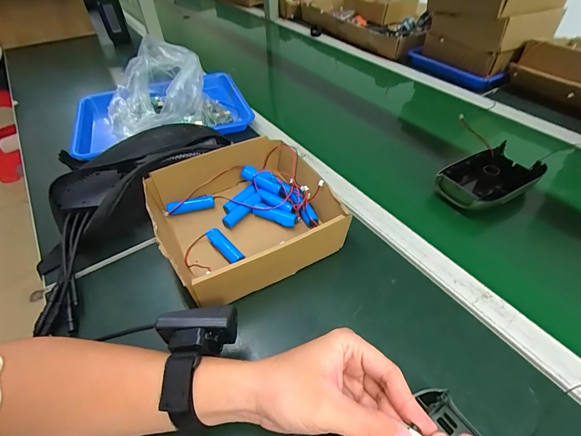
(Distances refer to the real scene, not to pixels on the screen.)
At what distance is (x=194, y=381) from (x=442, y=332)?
0.256 m

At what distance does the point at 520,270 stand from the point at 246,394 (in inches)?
31.90

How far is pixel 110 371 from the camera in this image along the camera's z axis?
0.848 ft

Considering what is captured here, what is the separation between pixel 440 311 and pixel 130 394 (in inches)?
12.36

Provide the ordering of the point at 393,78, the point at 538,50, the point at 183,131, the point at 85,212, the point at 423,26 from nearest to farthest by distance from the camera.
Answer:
the point at 85,212 → the point at 183,131 → the point at 538,50 → the point at 393,78 → the point at 423,26

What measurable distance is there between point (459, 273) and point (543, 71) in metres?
0.606

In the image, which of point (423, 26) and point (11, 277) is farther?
point (11, 277)

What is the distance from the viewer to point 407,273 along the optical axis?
1.300ft

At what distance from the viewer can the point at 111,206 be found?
1.385 feet

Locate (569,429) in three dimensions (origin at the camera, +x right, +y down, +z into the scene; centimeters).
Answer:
(24.7, 18.7, 28.4)

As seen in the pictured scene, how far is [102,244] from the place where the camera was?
45.7cm

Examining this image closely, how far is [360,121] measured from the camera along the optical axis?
1118mm

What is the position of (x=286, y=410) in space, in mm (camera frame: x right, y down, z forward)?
(-3, 133, 222)

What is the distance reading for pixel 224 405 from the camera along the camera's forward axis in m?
0.248

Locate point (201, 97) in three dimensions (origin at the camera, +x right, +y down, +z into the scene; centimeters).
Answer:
(-16.8, -22.7, 60.4)

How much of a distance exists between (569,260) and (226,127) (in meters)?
0.804

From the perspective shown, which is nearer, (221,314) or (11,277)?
(221,314)

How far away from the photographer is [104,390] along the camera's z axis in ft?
0.834

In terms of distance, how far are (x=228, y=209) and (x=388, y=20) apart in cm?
99.3

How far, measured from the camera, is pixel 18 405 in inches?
9.96

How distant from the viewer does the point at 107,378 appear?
254 mm

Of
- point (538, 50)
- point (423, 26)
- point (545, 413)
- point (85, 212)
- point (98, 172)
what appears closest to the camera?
point (545, 413)

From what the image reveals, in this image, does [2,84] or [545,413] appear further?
[2,84]
